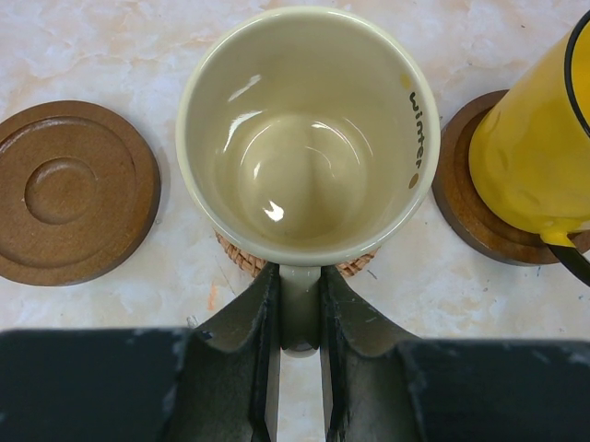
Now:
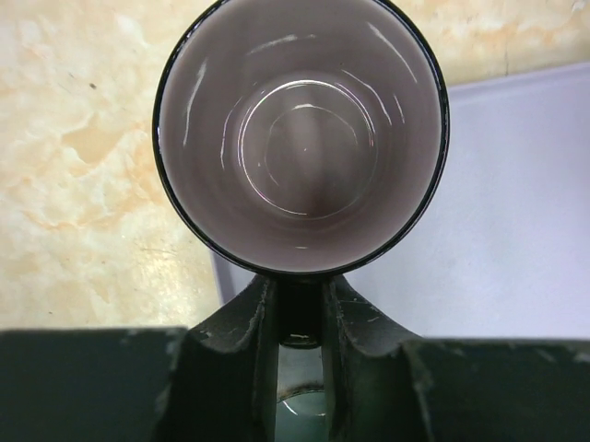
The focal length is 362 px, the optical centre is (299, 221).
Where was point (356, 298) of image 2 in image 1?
on the gripper
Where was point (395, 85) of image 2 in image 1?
moved
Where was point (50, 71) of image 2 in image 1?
out of view
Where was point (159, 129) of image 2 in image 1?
moved
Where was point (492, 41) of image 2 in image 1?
out of view
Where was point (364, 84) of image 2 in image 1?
moved
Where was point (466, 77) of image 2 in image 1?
out of view
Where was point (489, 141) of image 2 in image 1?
out of view
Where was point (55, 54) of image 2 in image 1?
out of view
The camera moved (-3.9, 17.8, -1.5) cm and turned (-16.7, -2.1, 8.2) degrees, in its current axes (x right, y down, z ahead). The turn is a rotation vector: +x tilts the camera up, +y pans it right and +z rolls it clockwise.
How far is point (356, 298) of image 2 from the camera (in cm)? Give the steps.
Match in image 1: it moves with the camera, so can't triangulate
Depth ≈ 9.9 cm
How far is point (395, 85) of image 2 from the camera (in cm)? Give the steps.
Match in image 1: it moved, so can't triangulate
Depth ≈ 11.6 cm
